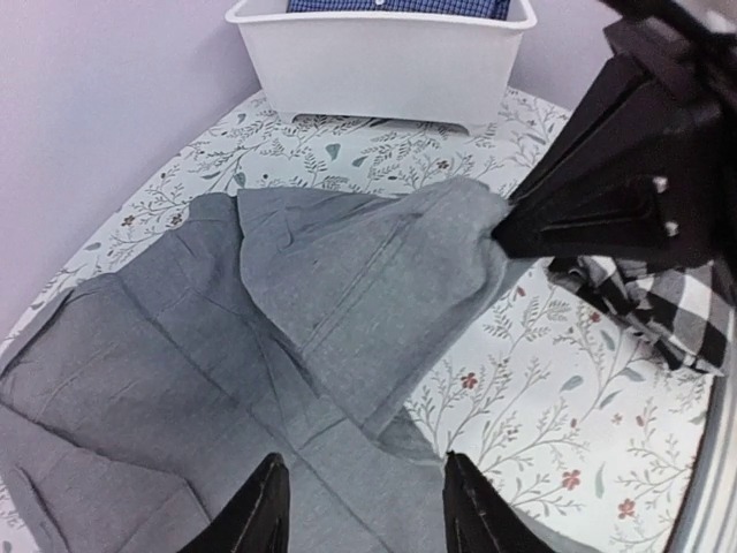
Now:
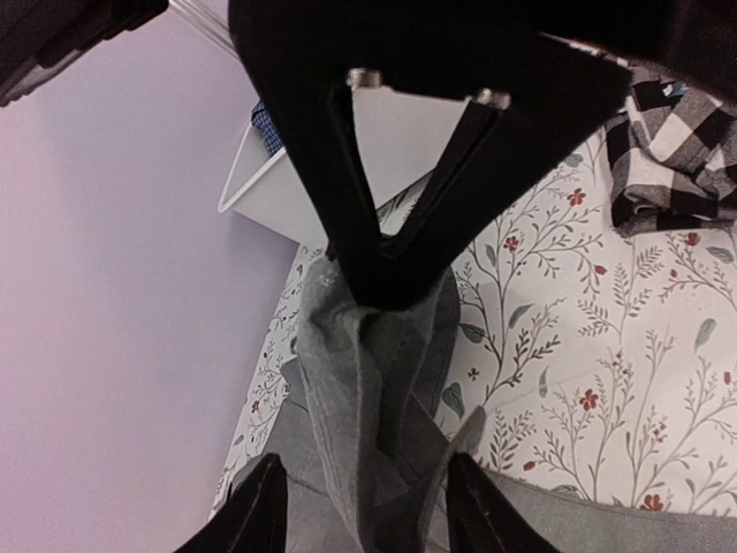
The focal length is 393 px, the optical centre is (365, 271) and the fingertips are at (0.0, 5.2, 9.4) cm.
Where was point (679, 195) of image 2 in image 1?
[610, 285]
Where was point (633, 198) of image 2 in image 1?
[581, 263]
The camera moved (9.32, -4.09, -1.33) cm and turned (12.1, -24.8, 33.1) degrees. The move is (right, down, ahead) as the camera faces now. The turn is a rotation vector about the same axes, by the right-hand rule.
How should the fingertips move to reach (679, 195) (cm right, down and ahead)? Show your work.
In image 1: (610, 285)
Lens distortion: too large to triangulate
Depth by eye ≈ 20.9 cm
Right of the camera ≈ 21.9 cm
Down from the camera ≈ -5.3 cm
From the fingertips = (right, down, depth) − fingertips = (21.9, -5.3, 20.9) − (0.0, 5.2, 9.4) = (21.9, -10.5, 11.5) cm
Between the fingers? no
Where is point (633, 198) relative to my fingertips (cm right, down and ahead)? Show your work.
In image 1: (581, 263)
Lens distortion: too large to triangulate
Depth by eye ≈ 23.2 cm
Right of the camera ≈ 19.2 cm
Down from the camera ≈ -5.2 cm
From the fingertips = (right, down, depth) − fingertips = (19.2, -5.2, 23.2) − (0.0, 5.2, 9.4) = (19.2, -10.4, 13.8) cm
Between the fingers? no
